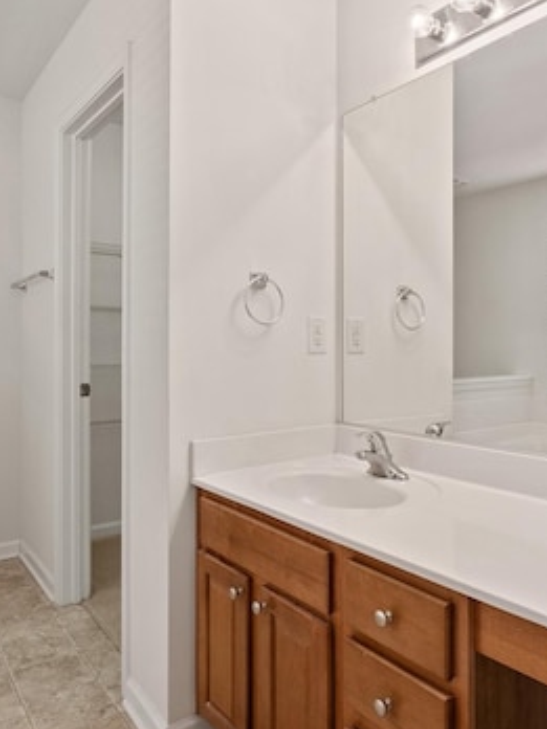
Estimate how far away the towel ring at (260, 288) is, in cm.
188.8
